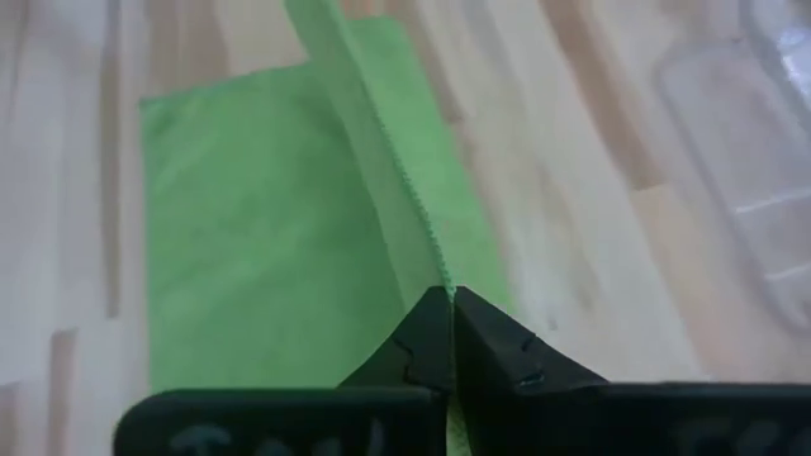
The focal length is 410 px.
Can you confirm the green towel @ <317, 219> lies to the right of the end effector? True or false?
false
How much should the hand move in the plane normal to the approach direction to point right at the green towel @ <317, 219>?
7 centimetres left, 4 centimetres down
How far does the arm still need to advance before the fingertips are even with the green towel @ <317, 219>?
18 centimetres
